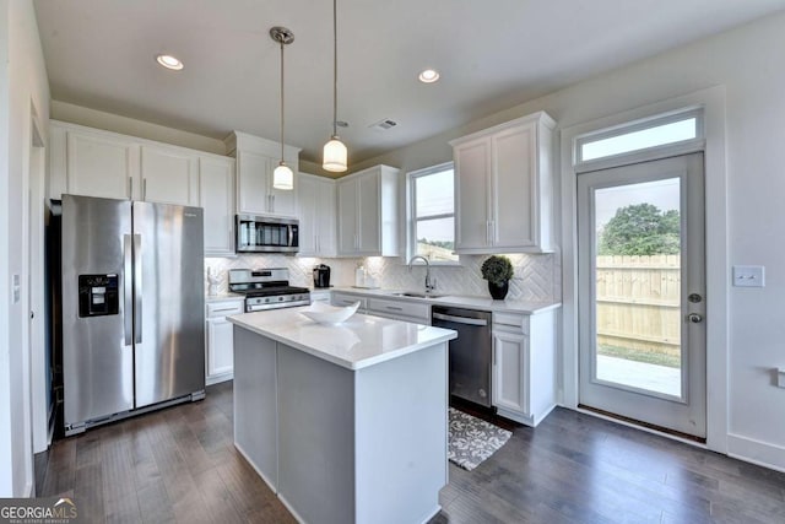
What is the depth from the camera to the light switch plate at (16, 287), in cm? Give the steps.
Edge pixels: (16, 274), (16, 303)
Actual span parallel to the image plane ≈ 13.9 cm
Span in pixels = 303 - 274 = 29 px
Focal length ≈ 340 px
Depth = focal length * actual span / span in pixels = 340 * 13.9 / 29 = 163.0 cm
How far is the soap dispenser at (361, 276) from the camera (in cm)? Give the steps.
Edge pixels: (361, 262), (359, 287)
Actual span parallel to the image plane ≈ 37.0 cm
Span in pixels = sqrt((361 - 359)^2 + (287 - 262)^2) = 25 px
Depth = focal length * actual span / span in pixels = 340 * 37.0 / 25 = 503.2 cm
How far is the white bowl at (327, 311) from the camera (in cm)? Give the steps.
Edge pixels: (300, 312), (357, 310)
Actual span parallel to the image plane ≈ 35.1 cm
Span in pixels = sqrt((357 - 300)^2 + (312 - 310)^2) = 57 px
Depth = focal length * actual span / span in pixels = 340 * 35.1 / 57 = 209.4 cm
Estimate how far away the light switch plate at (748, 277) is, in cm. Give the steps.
Edge pixels: (732, 276), (765, 276)
Actual span parallel to the image plane ≈ 21.6 cm
Span in pixels = 765 - 732 = 33 px
Depth = focal length * actual span / span in pixels = 340 * 21.6 / 33 = 222.5 cm
